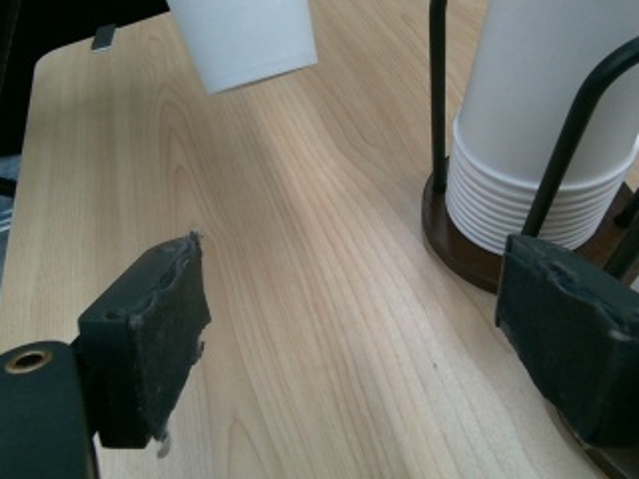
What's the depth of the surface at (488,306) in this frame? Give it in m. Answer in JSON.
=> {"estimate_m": 0.211}
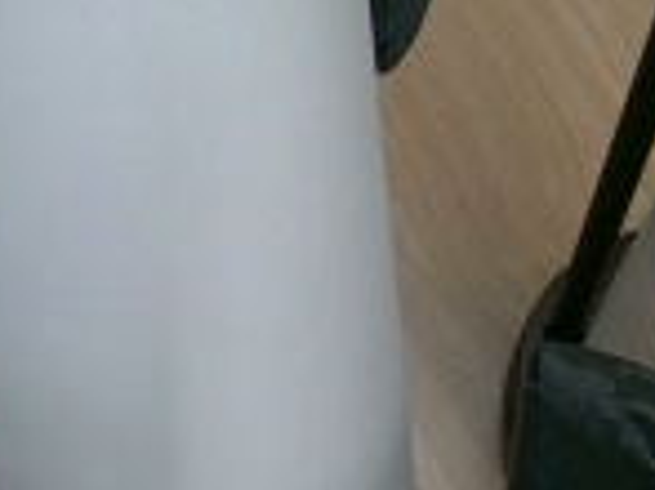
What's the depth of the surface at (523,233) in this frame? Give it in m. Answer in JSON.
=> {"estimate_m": 0.265}
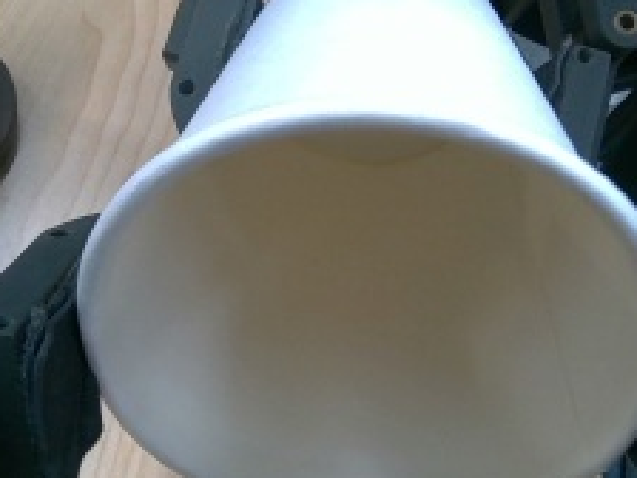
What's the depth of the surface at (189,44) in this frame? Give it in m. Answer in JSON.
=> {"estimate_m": 0.114}
